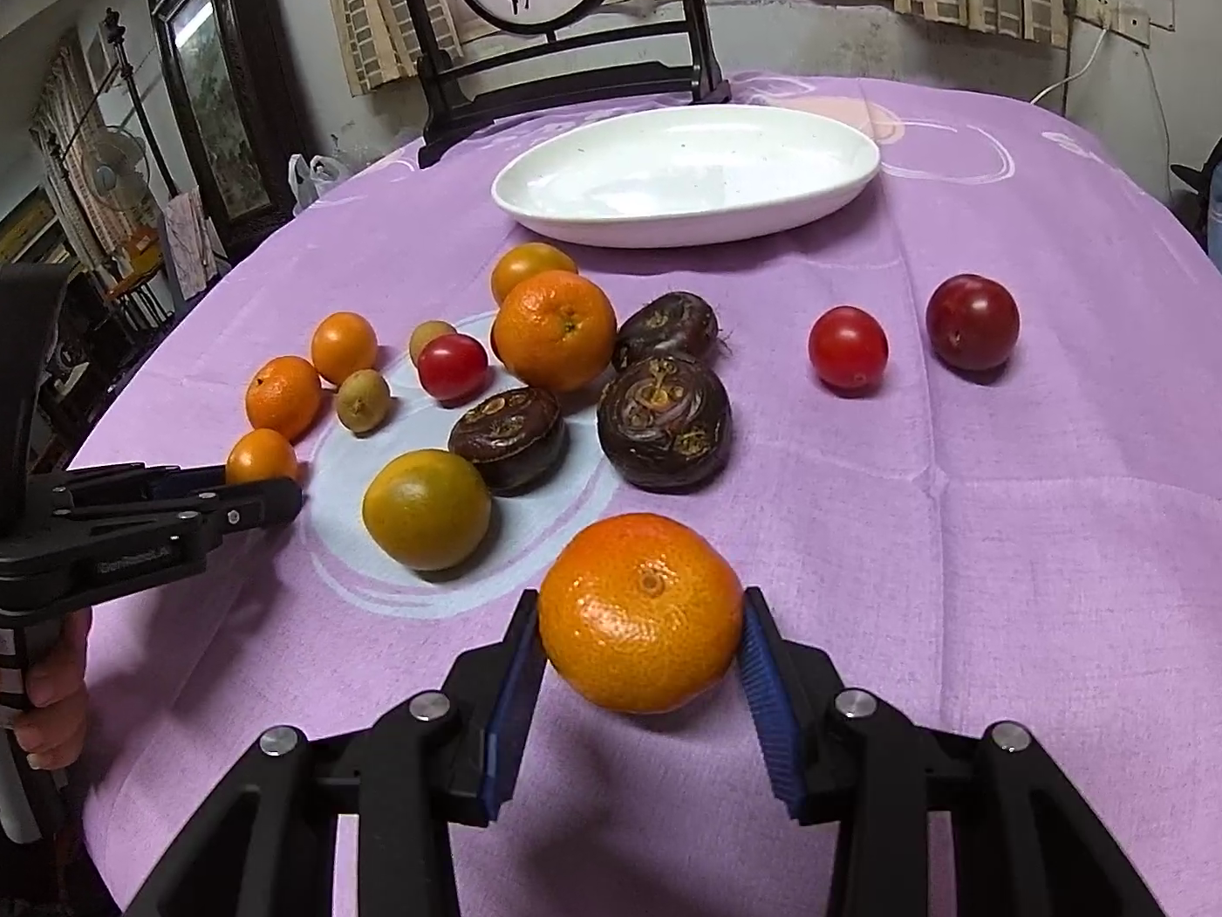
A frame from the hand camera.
(1) In three-dimensional space, how far apart are the dark chair located at (566, 86) and the purple table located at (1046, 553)? Use a full sentence.
Solution: The purple table lies at a distance from the dark chair of about 63.5 centimetres.
(2) Not the length, the width: how wide is the bumpy mandarin? Use a full sentence.
Solution: In reality, the bumpy mandarin is 4.2 centimetres wide.
(3) Order the greenish-yellow citrus and the dark chair by distance to the camera: which is closest? Use a full sentence.
Solution: Of the greenish-yellow citrus and the dark chair, the one in front from the camera's view is the greenish-yellow citrus.
(4) Nearer to camera: the dark plum, or the white oval dish? Use a full sentence.
Solution: Comparing how far the dark plum and the white oval dish are from the camera, the nearer is the dark plum.
